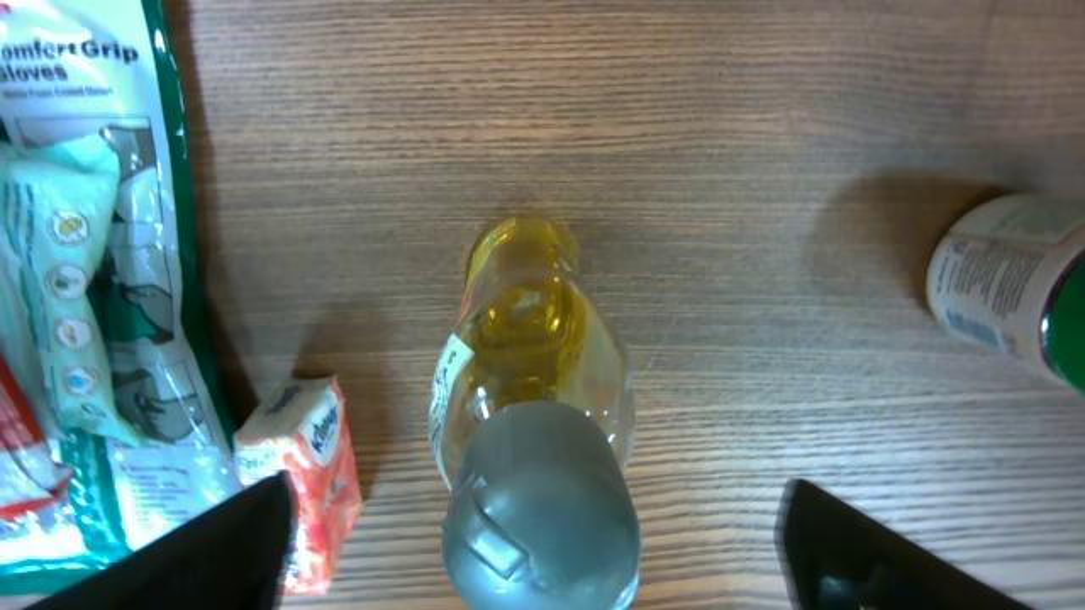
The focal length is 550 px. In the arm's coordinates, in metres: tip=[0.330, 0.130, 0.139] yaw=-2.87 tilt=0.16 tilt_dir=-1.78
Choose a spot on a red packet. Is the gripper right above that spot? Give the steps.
Red packet: pixel (292, 439)
Where the gripper would land: (536, 505)
Gap right in the image ≈ -0.081 m
Gap up in the image ≈ -0.043 m (measured in the arm's xy plane; from this camera angle, the point appears above the landing spot)
Image right, in the arm's axes = (cos(yaw), sin(yaw)) = (cos(-2.87), sin(-2.87)) = (-0.963, -0.268)
Image up, in the arm's axes = (-sin(yaw), cos(yaw)) = (0.268, -0.963)
Move = gap right × image right + gap up × image up = -0.081 × (-0.963, -0.268) + (-0.043) × (0.268, -0.963) = (0.066, 0.063) m
Goal = tip + move = (0.330, 0.130) + (0.066, 0.063) = (0.396, 0.193) m
Distance to move = √(0.066² + 0.063²) = 0.091 m
Lined up (within 0.02 m)? 0.091 ≥ 0.02, so no
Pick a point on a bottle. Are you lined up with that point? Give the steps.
Bottle: pixel (1007, 270)
Where the gripper would land: (536, 505)
Gap right in the image ≈ 0.182 m
Gap up in the image ≈ 0.016 m
Image right, in the arm's axes = (cos(yaw), sin(yaw)) = (cos(-2.87), sin(-2.87)) = (-0.963, -0.268)
Image up, in the arm's axes = (-sin(yaw), cos(yaw)) = (0.268, -0.963)
Move = gap right × image right + gap up × image up = 0.182 × (-0.963, -0.268) + 0.016 × (0.268, -0.963) = (-0.171, -0.064) m
Goal = tip + move = (0.330, 0.130) + (-0.171, -0.064) = (0.159, 0.066) m
Distance to move = √((-0.171)² + (-0.064)²) = 0.183 m
Lined up (within 0.02 m)? 0.183 ≥ 0.02, so no
